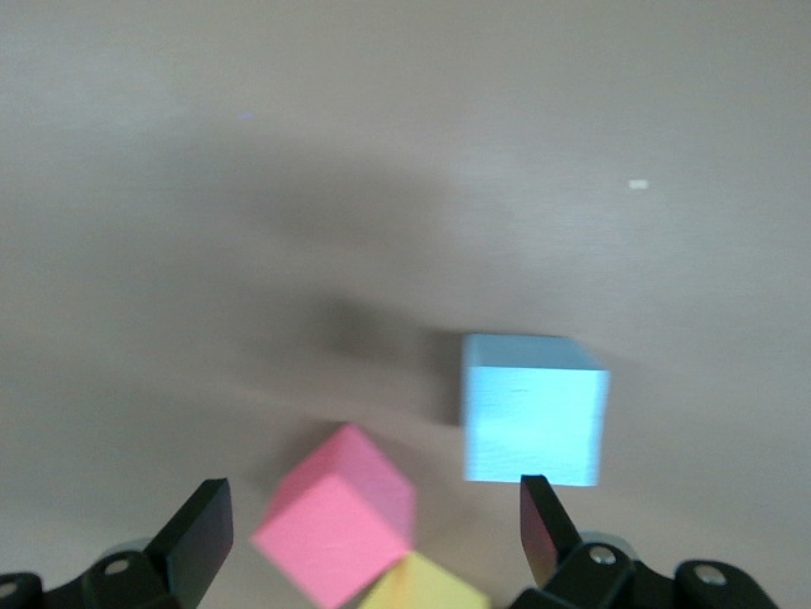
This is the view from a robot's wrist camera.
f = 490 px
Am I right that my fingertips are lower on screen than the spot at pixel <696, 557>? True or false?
False.
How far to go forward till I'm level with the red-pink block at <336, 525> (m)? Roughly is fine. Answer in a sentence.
Measured along the approach axis, the fingertips are short of the red-pink block at <336, 525> by 0.08 metres.
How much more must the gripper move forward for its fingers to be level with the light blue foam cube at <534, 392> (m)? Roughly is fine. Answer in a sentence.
The gripper's remaining advance to be level with the light blue foam cube at <534, 392> is 0.07 metres.
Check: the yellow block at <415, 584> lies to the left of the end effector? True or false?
false
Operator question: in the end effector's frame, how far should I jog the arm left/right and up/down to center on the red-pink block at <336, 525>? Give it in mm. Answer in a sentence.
To center the red-pink block at <336, 525> on the tool axis, the gripper moves 25 millimetres to the left and 62 millimetres down.
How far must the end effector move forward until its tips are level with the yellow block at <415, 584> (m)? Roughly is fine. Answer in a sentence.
Measured along the approach axis, the fingertips are short of the yellow block at <415, 584> by 0.12 metres.
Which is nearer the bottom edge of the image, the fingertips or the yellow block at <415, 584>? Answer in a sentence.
The yellow block at <415, 584> is closer to the bottom edge than the fingertips.
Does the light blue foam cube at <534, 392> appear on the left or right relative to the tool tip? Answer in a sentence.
Compared with the jaws, the light blue foam cube at <534, 392> is off to the right.
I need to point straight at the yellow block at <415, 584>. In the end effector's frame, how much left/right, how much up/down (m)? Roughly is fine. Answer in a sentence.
To line the gripper up with the yellow block at <415, 584> in its own frame, it should move 0.02 metres to the right and 0.13 metres down.
